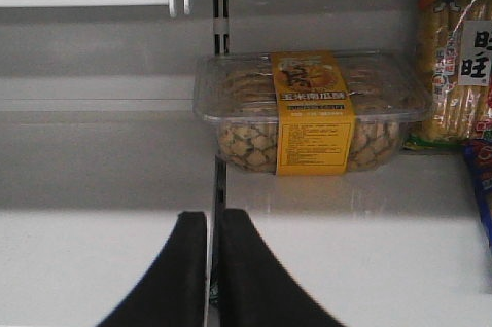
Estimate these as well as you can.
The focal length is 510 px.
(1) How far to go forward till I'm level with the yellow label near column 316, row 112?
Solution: 35.8 centimeters
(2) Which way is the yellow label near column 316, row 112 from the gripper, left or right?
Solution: right
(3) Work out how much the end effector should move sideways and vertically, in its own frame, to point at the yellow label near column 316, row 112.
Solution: right by 10.6 centimeters and down by 9.7 centimeters
